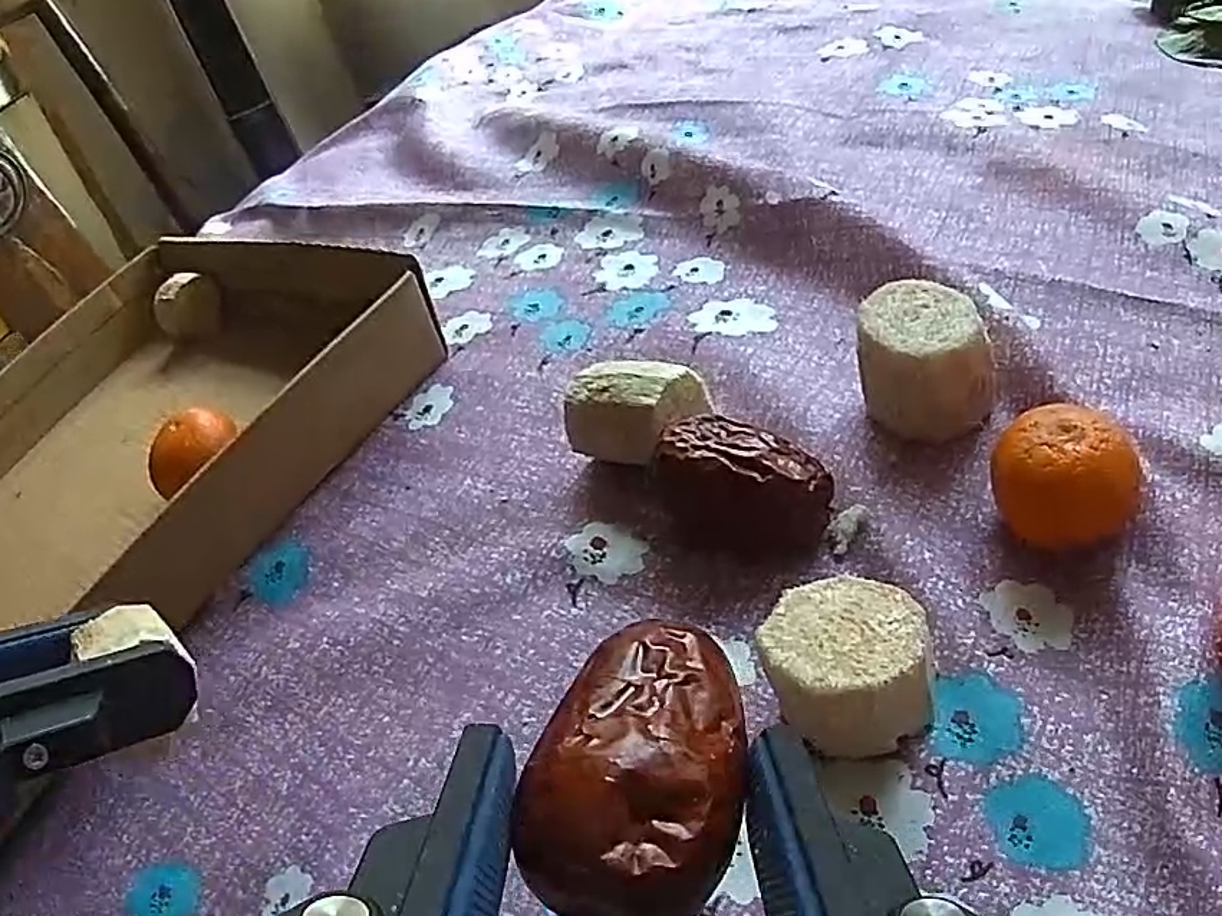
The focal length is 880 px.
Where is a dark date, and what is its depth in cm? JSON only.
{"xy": [631, 797], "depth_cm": 11.0}
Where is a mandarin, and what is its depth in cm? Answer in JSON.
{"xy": [1069, 473], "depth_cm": 17.0}
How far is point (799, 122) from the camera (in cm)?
35.2
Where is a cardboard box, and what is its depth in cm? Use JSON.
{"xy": [25, 511], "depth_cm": 31.2}
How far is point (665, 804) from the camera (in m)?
0.110
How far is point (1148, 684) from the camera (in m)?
0.154
